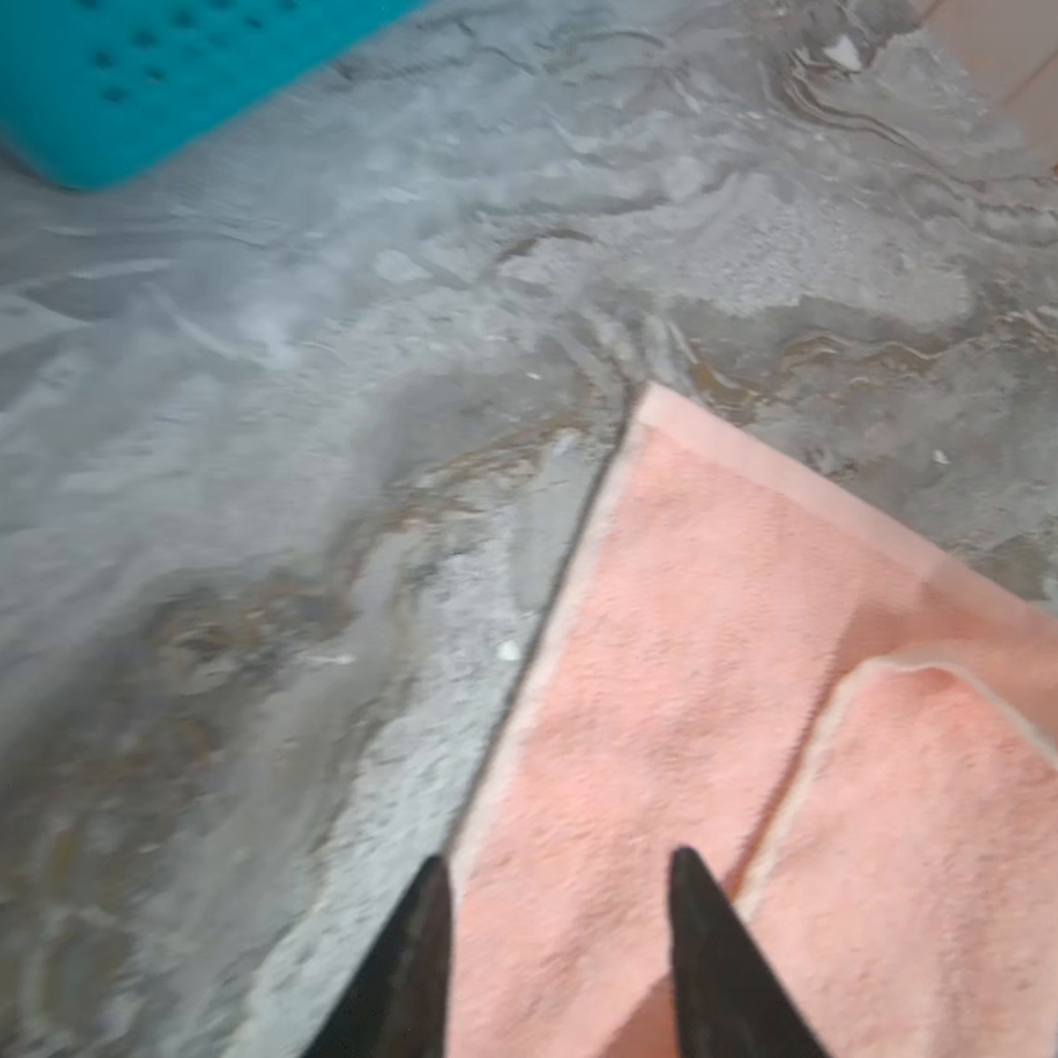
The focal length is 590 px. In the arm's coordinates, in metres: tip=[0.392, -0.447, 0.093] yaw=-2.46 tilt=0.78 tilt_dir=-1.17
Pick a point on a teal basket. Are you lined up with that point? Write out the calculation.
Teal basket: pixel (114, 82)
Where the gripper would land if lowered vertically: (479, 818)
Offset right in the picture ≈ -0.100 m
Offset up in the picture ≈ 0.161 m
Picture right, in the arm's axes = (cos(yaw), sin(yaw)) = (cos(-2.46), sin(-2.46)) = (-0.777, -0.630)
Picture up, in the arm's axes = (-sin(yaw), cos(yaw)) = (0.630, -0.777)
Move = offset right × picture right + offset up × picture up = -0.100 × (-0.777, -0.630) + 0.161 × (0.630, -0.777) = (0.179, -0.062) m
New position = tip + move = (0.392, -0.447) + (0.179, -0.062) = (0.571, -0.509) m
Length of the move = √(0.179² + (-0.062)²) = 0.189 m
Lined up (within 0.02 m)? 0.189 ≥ 0.02, so no
